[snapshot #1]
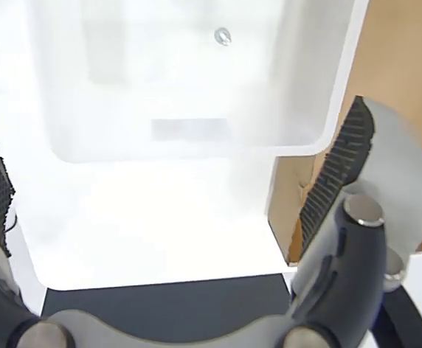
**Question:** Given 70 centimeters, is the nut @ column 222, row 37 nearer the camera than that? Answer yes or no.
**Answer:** yes

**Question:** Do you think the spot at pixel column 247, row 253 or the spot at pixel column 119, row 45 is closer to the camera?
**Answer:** the spot at pixel column 119, row 45

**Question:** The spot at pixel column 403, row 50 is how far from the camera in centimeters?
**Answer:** about 33.3 centimeters

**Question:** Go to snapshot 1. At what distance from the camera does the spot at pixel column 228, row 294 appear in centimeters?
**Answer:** about 55.3 centimeters

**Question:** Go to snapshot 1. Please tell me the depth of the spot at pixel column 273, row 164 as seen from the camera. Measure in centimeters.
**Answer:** about 39.6 centimeters

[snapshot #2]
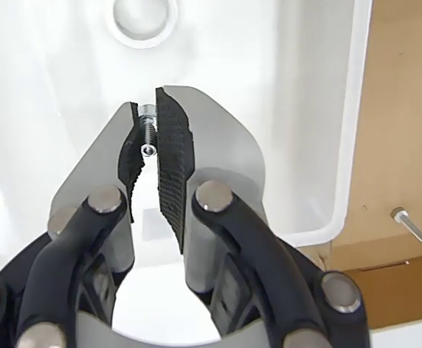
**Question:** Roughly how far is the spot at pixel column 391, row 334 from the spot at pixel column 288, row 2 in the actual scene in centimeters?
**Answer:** about 211.6 centimeters

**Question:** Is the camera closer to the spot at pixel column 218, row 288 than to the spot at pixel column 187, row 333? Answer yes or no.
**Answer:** yes

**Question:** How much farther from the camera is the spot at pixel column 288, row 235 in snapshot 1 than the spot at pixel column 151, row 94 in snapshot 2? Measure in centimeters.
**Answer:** 12.6 centimeters

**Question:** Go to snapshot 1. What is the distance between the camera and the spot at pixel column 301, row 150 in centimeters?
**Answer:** about 26.6 centimeters

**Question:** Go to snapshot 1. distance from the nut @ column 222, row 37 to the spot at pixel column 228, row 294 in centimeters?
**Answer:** about 39.0 centimeters

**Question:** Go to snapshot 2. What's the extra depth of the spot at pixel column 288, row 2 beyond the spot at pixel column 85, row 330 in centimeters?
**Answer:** about 17.0 centimeters

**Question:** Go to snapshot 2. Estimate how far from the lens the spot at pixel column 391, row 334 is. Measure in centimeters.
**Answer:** about 195.2 centimeters

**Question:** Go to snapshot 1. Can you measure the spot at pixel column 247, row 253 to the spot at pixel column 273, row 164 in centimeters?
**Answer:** about 14.0 centimeters

